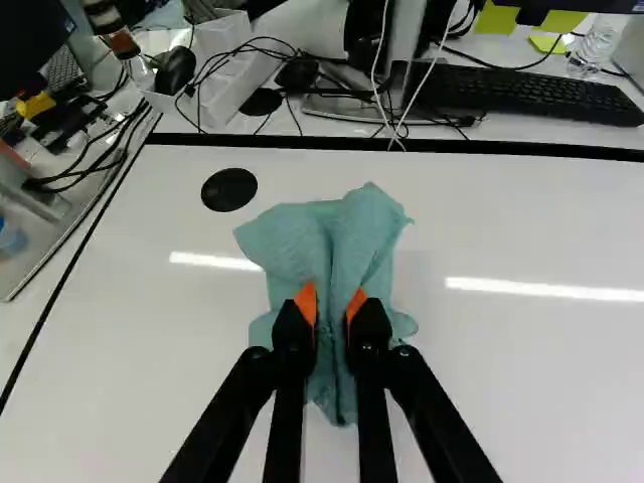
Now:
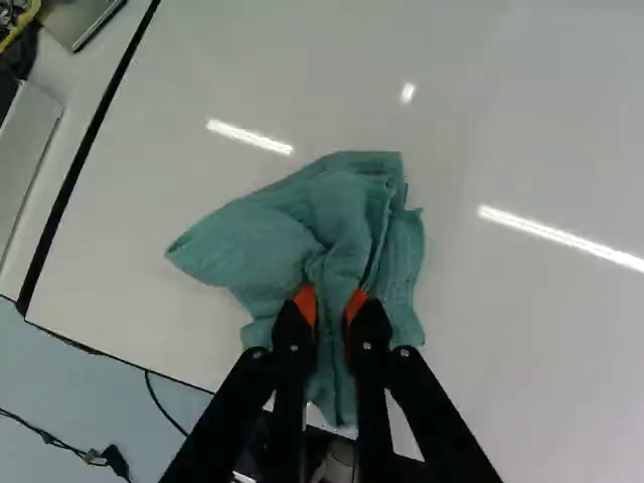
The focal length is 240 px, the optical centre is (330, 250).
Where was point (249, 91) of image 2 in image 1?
[131, 344]
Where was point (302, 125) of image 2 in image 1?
[173, 367]
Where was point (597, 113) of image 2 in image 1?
[410, 296]
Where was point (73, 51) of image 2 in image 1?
[7, 301]
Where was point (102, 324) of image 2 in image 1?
out of view
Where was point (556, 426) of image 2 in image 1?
out of view
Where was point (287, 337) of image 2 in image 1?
on the gripper
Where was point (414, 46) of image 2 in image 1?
[264, 277]
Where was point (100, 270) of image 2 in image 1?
out of view
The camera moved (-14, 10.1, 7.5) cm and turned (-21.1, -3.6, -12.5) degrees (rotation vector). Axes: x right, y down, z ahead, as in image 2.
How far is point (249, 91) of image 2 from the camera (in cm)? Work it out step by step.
In image 1: (131, 344)
Lens distortion: small
Corrected for the turn = (131, 344) rotated by (21.1, 3.6, 12.5) degrees = (157, 211)
Shift in y = 211 - 91 = 120 px
Pixels from centre = 211 - 250 = -39 px
Depth = (focal length * move down - pixels from centre * move ahead) / shift = (240 * 10.1 - (-39) * 7.5) / 120 = (2424 - (-292.5)) / 120 = 2716.5 / 120 = 22.6 cm
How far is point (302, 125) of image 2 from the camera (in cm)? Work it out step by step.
In image 1: (173, 367)
Lens distortion: small
Corrected for the turn = (173, 367) rotated by (21.1, 3.6, 12.5) degrees = (194, 239)
Shift in y = 239 - 125 = 114 px
Pixels from centre = 239 - 250 = -11 px
Depth = (focal length * move down - pixels from centre * move ahead) / shift = (240 * 10.1 - (-11) * 7.5) / 114 = (2424 - (-82.5)) / 114 = 2506.5 / 114 = 22.0 cm
